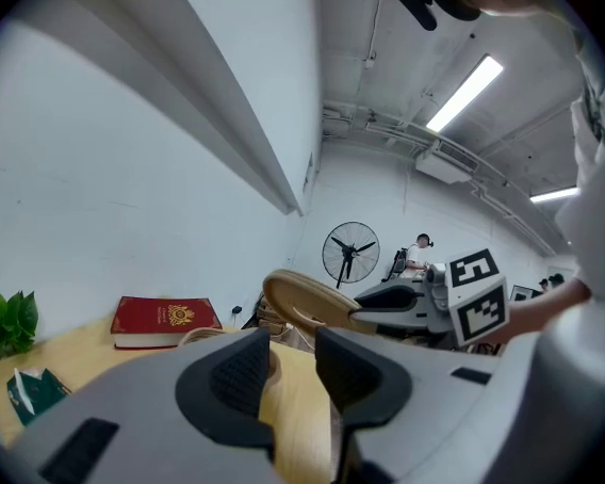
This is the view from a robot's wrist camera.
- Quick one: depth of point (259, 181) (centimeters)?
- 114 cm
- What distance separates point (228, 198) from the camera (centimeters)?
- 80 cm
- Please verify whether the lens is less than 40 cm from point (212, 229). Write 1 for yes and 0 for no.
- 0
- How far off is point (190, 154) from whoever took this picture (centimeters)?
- 47 cm
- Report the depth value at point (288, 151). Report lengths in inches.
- 42 in
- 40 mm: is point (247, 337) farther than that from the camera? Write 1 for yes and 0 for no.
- 1
